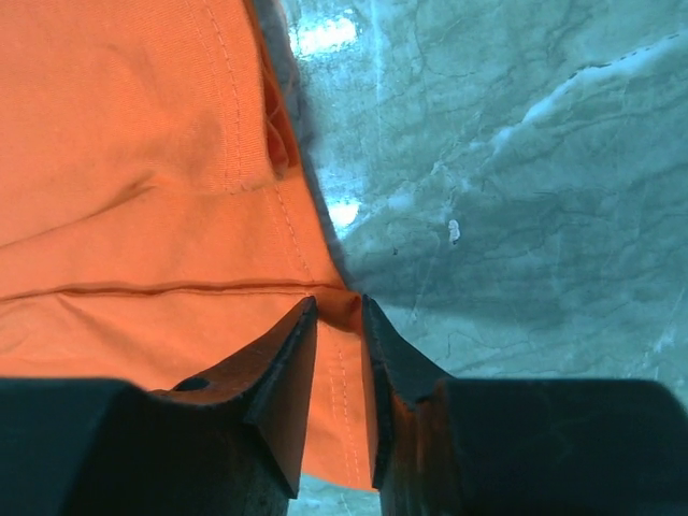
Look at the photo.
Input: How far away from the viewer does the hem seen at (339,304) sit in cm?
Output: About 15.7 cm.
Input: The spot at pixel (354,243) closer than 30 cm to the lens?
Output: Yes.
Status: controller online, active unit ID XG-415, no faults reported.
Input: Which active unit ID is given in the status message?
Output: The active unit ID is XG-415.
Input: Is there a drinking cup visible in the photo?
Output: No, there is not.
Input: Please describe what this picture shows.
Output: The picture shows a dark two-fingered gripper at the edge of a folded orange cloth lying on a shiny, green-grey surface with a marble-like pattern.
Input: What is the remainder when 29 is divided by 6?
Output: The remainder is 5.
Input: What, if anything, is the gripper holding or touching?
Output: The gripper is pinching the edge of a piece of orange fabric.
